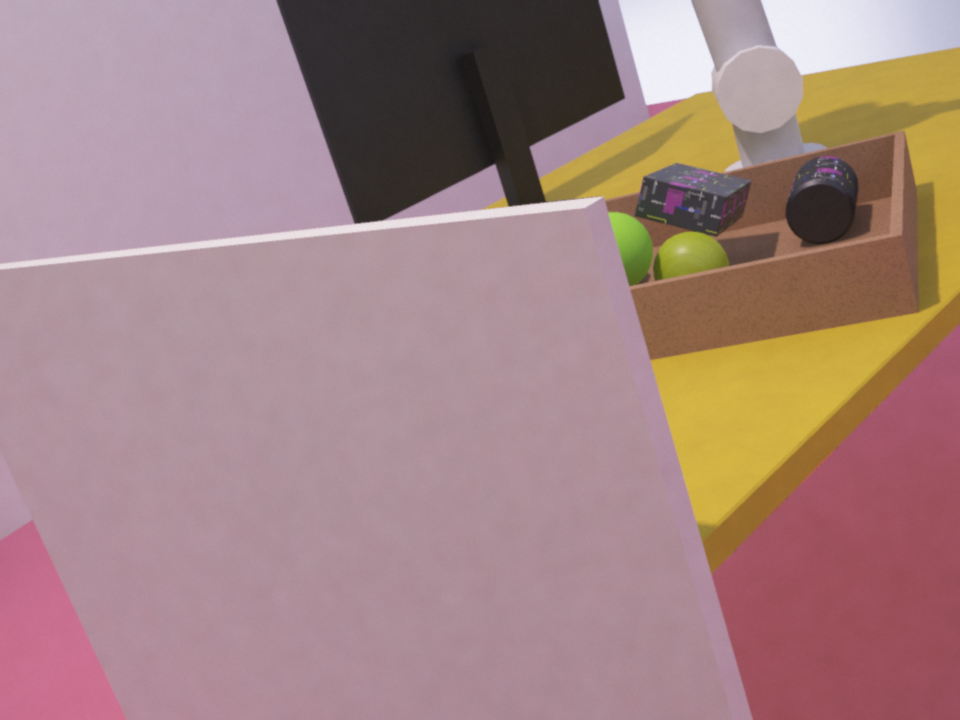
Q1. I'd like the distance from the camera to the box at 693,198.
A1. 1.31 m, roughly.

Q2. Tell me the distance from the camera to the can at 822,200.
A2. Maybe 1.37 m.

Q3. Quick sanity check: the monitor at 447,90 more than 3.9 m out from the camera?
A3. no

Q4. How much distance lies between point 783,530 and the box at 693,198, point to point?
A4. 1.07 m or so.

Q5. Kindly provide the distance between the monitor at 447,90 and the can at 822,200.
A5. The distance is about 0.63 m.

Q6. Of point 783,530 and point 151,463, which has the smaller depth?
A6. Point 151,463 is nearer the lens.

